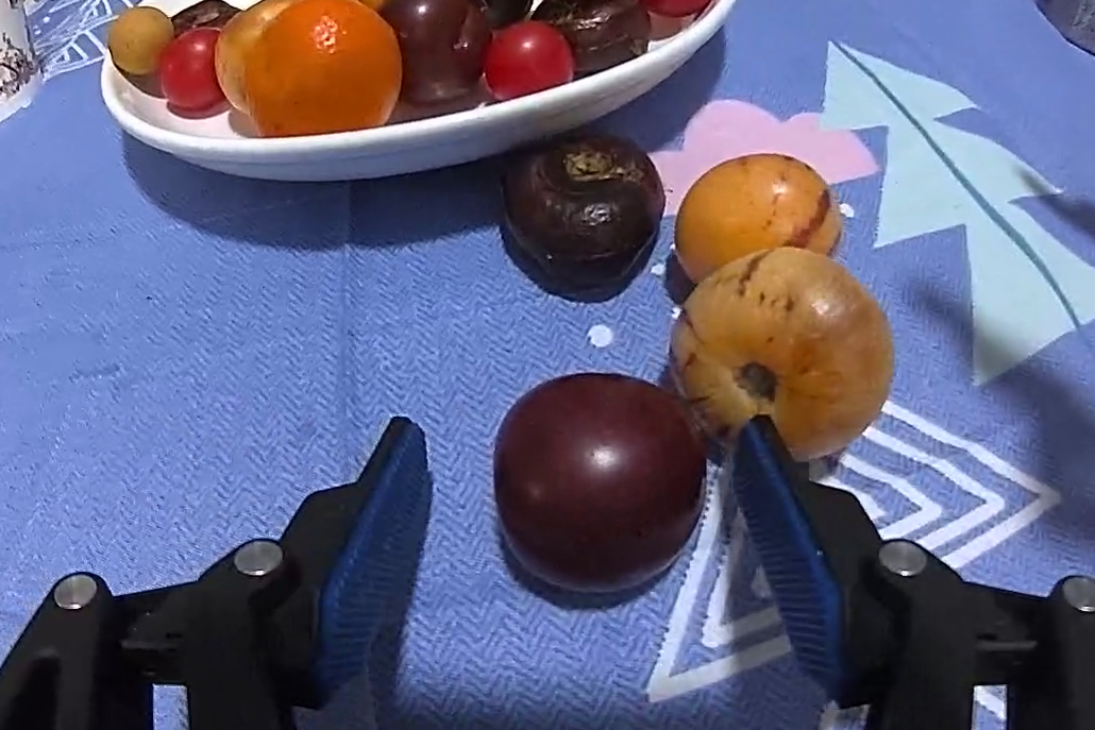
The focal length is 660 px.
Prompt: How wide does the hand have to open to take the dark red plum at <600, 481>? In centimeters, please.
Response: 3.5 centimeters.

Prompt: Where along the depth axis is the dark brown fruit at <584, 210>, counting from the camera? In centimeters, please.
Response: 15.9 centimeters.

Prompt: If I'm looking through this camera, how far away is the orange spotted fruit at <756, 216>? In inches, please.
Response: 5.3 inches.

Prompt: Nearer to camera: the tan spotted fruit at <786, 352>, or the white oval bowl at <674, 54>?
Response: The tan spotted fruit.

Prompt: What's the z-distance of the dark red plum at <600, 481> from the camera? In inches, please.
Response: 3.8 inches.

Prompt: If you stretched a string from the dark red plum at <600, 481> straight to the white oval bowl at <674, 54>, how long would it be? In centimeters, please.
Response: 12.5 centimeters.

